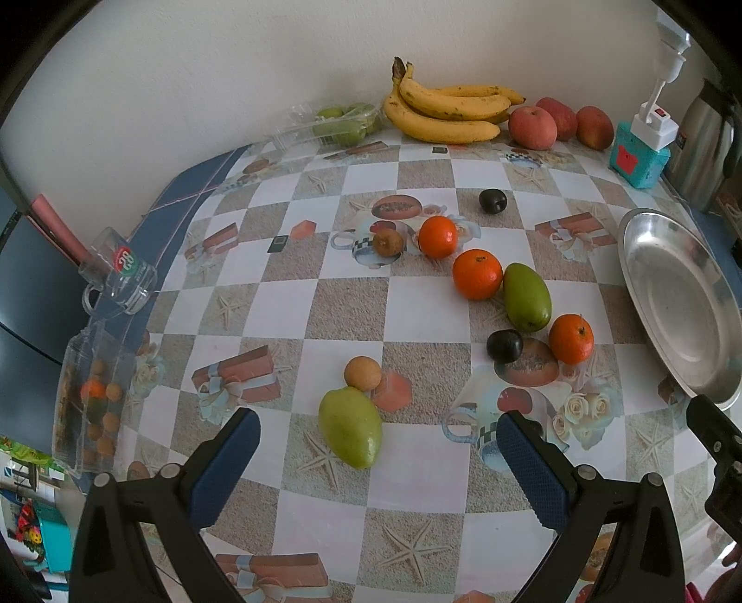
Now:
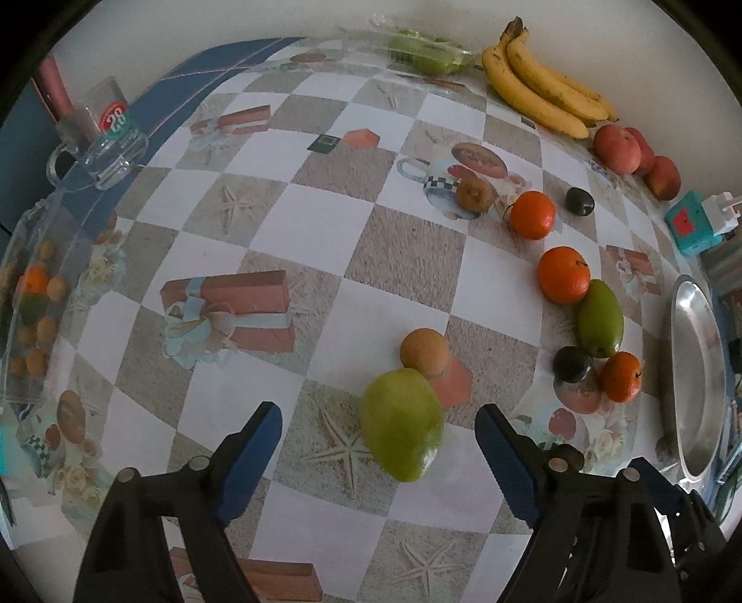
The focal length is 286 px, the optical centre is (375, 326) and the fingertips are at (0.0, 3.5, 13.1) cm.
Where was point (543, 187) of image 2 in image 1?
[458, 204]
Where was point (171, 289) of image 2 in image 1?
[198, 375]
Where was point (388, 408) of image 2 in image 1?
[328, 415]
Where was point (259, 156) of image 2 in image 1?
[236, 267]
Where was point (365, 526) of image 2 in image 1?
[351, 516]
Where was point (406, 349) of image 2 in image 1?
[345, 375]
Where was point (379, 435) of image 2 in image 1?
[329, 436]
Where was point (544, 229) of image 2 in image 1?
[448, 244]
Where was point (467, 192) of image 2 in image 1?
[378, 244]
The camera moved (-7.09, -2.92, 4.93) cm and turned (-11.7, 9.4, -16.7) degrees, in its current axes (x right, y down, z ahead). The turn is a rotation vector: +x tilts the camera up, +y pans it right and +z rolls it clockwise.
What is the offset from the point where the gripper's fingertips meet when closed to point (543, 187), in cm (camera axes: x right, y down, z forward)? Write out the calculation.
In image 1: (458, 204)
Lens distortion: too large to triangulate
Depth by eye ~ 20.8 cm
Right of the camera ~ 15.5 cm
Down from the camera ~ -12.9 cm
Offset = (right, down, depth) - fingertips = (15.5, -12.9, 20.8) - (0.0, 3.5, 13.1) = (15.5, -16.4, 7.7) cm
Would the fingertips close on that exact spot? no
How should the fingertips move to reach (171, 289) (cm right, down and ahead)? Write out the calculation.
In image 1: (198, 375)
Lens distortion: too large to triangulate
Depth by eye ~ 15.6 cm
Right of the camera ~ -13.8 cm
Down from the camera ~ -2.5 cm
Offset = (right, down, depth) - fingertips = (-13.8, -2.5, 15.6) - (0.0, 3.5, 13.1) = (-13.8, -6.0, 2.5) cm
Would the fingertips close on that exact spot? no
